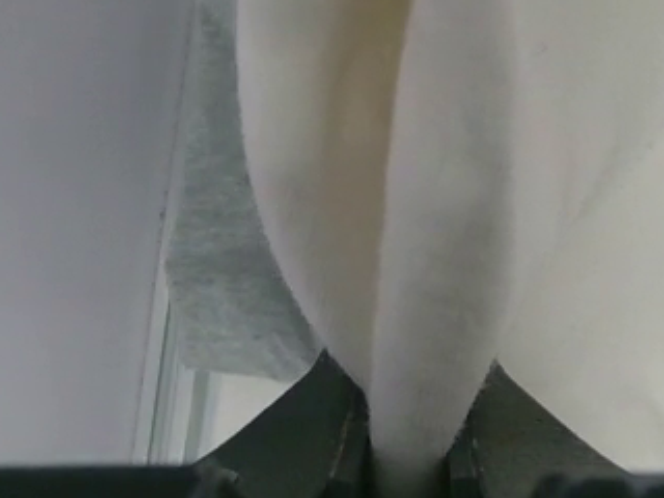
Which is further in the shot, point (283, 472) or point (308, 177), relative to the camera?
point (308, 177)

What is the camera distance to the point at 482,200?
0.351 ft

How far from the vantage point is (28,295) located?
371mm

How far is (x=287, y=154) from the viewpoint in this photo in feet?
0.402

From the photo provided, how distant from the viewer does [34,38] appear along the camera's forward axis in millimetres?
344

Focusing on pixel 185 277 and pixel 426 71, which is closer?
pixel 426 71

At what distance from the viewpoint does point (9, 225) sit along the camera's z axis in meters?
0.353

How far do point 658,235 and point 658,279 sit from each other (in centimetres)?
1.6

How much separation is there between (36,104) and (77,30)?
39mm

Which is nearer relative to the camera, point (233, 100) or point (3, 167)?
point (3, 167)

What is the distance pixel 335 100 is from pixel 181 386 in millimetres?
332

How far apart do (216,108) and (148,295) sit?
0.106 metres

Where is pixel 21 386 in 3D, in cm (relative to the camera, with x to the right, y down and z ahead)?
(-13.8, 6.2, 38.0)

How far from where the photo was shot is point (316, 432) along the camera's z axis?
0.089 meters

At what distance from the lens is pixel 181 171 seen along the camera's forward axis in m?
0.430

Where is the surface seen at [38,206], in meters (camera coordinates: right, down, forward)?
(-0.127, -0.018, 0.366)

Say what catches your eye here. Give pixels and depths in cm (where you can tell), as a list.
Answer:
- grey t-shirt [214, 258]: 42.0 cm
- cream-white t-shirt [646, 133]

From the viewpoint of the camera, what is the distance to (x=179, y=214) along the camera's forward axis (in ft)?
1.415
